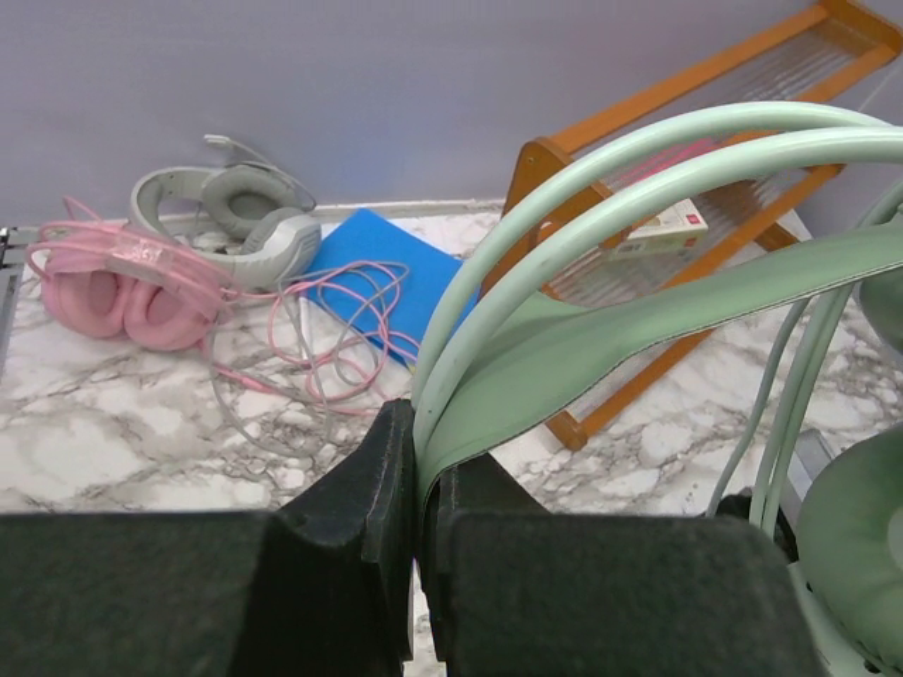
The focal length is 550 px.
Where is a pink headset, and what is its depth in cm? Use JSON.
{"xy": [174, 292], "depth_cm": 49.3}
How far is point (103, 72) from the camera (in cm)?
54.9
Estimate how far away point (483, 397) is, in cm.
10.6
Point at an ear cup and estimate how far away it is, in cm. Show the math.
Pixel: (240, 196)
Endpoints: (211, 217), (280, 178)
Apparent span = sqrt((280 - 211)^2 + (217 - 178)^2) = 79 px
Real span ≈ 9.8 cm
Distance = focal length * real span / apparent span = 550 * 9.8 / 79 = 68.2 cm
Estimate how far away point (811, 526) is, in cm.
18.7
